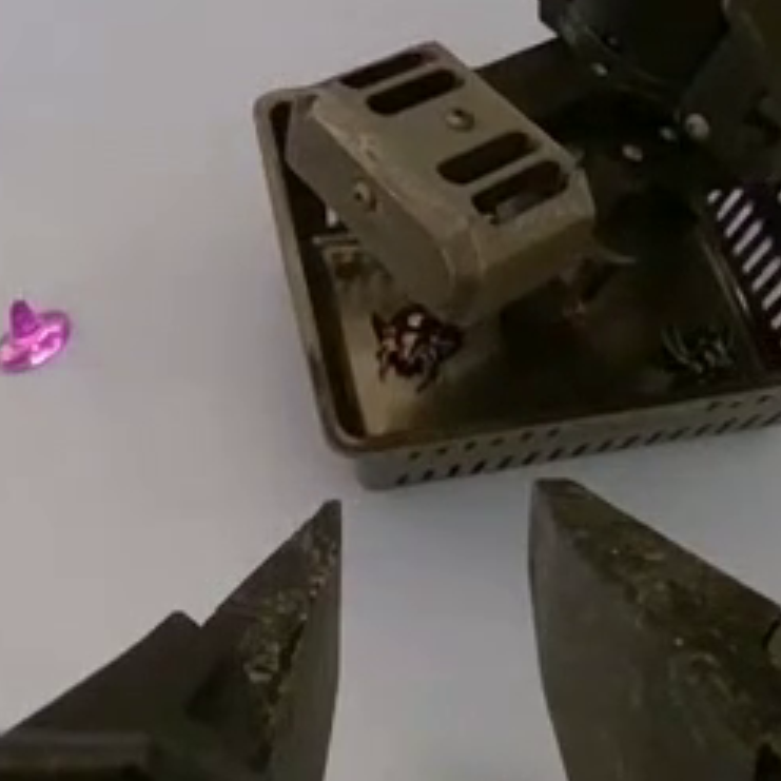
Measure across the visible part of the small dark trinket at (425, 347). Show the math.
Real size ~ 2.4 cm
Opposite edges: (377, 347), (460, 347)
Apparent size = 460 - 377 = 83 px
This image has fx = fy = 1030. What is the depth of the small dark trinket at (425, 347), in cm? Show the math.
Distance = focal length * real size / apparent size = 1030 * 2.4 / 83 = 29.8 cm
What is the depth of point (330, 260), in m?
0.307
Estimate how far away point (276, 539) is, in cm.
26.8
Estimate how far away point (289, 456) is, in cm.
28.0
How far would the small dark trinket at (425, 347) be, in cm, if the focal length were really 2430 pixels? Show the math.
Distance = focal length * real size / apparent size = 2430 * 2.4 / 83 = 70.3 cm
